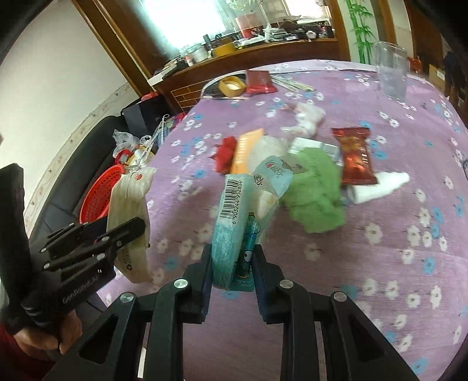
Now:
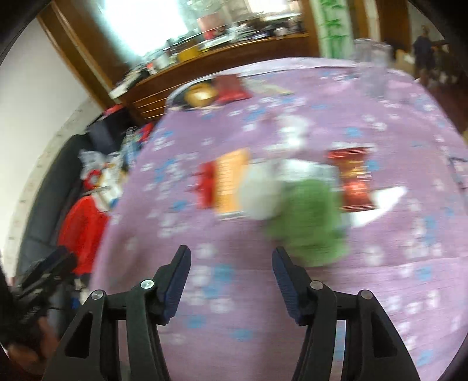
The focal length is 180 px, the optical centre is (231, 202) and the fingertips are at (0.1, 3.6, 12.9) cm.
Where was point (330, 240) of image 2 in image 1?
[329, 212]
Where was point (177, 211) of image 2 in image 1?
[197, 178]
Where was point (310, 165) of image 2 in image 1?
[316, 143]
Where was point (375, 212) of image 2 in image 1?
[376, 192]
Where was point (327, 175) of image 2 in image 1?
[329, 152]
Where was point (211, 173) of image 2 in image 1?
[230, 145]
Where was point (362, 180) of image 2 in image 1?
[360, 156]
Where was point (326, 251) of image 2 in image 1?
[324, 221]
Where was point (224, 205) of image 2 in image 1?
[238, 171]
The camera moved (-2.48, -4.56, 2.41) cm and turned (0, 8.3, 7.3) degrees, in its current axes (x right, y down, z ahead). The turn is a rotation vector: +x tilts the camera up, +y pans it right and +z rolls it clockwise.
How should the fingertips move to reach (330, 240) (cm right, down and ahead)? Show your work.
Match in image 1: (329, 212)
Lens distortion: too large to triangulate
Depth ≈ 14.9 cm
Right of the camera ≈ 9.5 cm
Down from the camera ≈ 3.6 cm
From the fingertips = (right, down, depth) − fingertips = (9.5, 3.6, 14.9) − (0.1, 3.6, 12.9) = (9.4, 0.0, 2.0) cm
Between the fingers? no
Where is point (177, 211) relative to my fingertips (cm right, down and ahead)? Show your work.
Match in image 1: (197, 178)
Lens distortion: small
With the camera's turn undone = (197, 178) rotated by (0, -8.3, -7.3) degrees = (166, 183)
Disparity in y = 183 − 211 = -28 px
Pixels from centre = 183 − 202 = -19 px
Depth = (focal length × move down − pixels from centre × move ahead) ÷ disparity = (180 × (-4.56) − (-19) × 2.41) ÷ (-28) = (-820.8 − (-45.79)) ÷ (-28) = -775.01 ÷ (-28) = 27.7 cm
Right of the camera ≈ -8.5 cm
Down from the camera ≈ 1.4 cm
From the fingertips = (right, down, depth) − fingertips = (-8.5, 1.4, 27.7) − (0.1, 3.6, 12.9) = (-8.6, -2.2, 14.8) cm
Between the fingers? no
